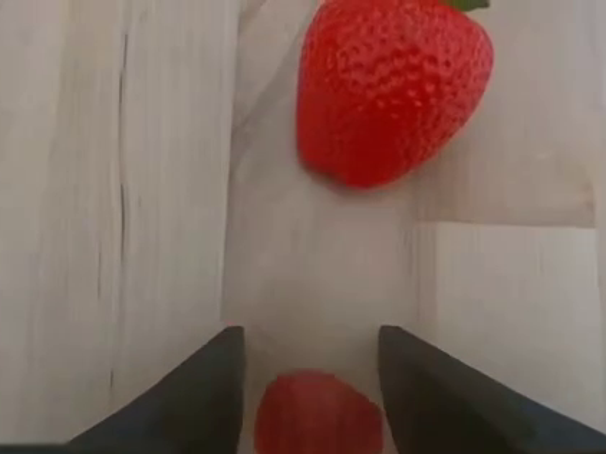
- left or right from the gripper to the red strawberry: Right.
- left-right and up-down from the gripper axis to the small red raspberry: Left: 0.1cm / down: 1.4cm.
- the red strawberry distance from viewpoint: 8.9cm.
